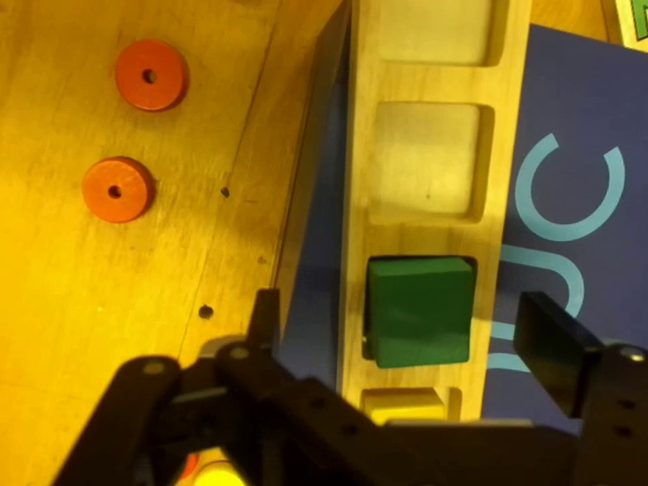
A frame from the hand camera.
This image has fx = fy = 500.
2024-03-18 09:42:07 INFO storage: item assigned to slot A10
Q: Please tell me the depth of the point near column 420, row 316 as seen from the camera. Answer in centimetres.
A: 16.8 cm
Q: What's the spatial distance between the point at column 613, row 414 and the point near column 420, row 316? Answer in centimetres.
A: 8.0 cm
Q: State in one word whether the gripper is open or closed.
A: Open
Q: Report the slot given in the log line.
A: Slot A10
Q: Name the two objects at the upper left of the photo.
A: They are two round orange-red discs, each with a hole in the middle.
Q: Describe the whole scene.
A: A gripper is positioned over a wooden tray with square compartments, one holding a green block and another a yellow piece. The tray sits on a dark blue surface with light blue markings, on top of a worn wooden table. Two orange-red discs with central holes lie on the table to the left.
